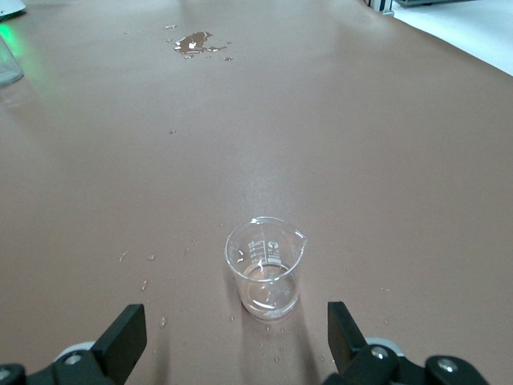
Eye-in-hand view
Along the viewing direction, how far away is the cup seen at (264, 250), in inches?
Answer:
10.6 inches
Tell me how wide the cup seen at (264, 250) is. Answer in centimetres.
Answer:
5.6 centimetres
